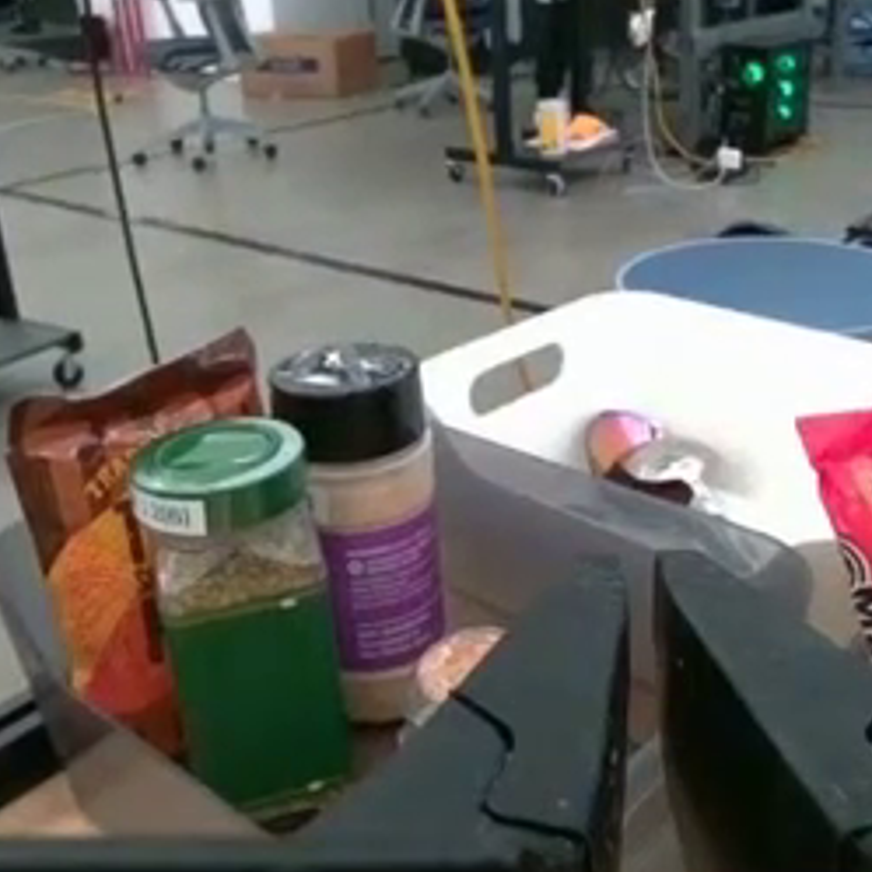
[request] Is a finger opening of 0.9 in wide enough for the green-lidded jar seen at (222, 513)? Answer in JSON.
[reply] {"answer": false}
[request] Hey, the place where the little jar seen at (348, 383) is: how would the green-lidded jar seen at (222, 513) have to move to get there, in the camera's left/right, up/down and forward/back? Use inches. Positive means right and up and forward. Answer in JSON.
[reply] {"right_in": 1, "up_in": 1, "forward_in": 2}
